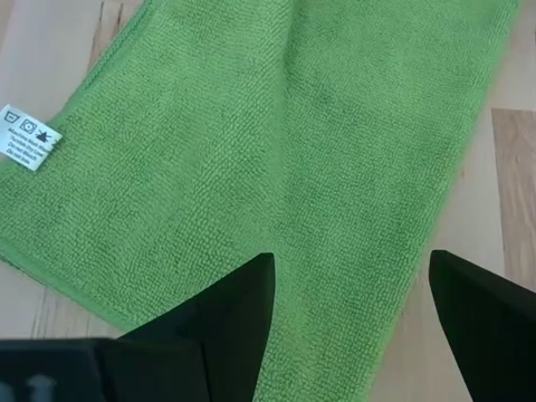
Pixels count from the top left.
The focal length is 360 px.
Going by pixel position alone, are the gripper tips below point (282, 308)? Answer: No.
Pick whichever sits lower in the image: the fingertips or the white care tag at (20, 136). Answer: The fingertips.
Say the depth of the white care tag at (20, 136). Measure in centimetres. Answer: 17.1 centimetres.
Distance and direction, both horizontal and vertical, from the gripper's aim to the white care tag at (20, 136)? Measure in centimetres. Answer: Left 15.2 centimetres, up 2.8 centimetres.
